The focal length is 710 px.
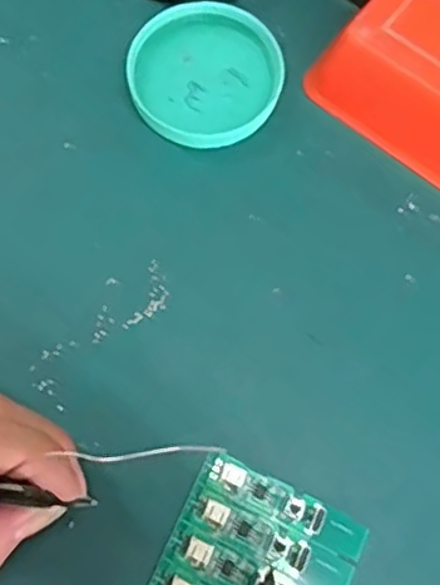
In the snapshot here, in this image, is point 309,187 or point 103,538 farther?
point 309,187

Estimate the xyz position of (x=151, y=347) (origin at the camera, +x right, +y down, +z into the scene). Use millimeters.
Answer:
(-27, 22, 281)

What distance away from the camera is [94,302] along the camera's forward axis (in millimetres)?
283

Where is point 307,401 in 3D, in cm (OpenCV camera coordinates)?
(3.4, 4.2, 28.2)

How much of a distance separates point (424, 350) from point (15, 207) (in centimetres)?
17.8

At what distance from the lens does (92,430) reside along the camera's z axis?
0.273 meters

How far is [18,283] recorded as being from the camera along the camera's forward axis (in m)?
0.287

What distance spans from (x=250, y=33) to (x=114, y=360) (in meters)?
0.156

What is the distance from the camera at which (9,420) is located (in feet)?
0.722

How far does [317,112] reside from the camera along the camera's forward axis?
0.311 m

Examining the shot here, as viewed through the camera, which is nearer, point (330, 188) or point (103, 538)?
point (103, 538)

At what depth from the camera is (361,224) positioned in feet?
0.980

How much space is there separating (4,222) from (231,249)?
0.097 meters

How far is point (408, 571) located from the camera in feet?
0.877

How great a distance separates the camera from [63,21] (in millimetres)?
318

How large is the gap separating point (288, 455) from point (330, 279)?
0.234 ft

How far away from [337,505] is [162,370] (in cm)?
8.2

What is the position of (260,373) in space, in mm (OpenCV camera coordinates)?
(16, 32, 283)

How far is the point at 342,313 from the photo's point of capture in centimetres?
28.9
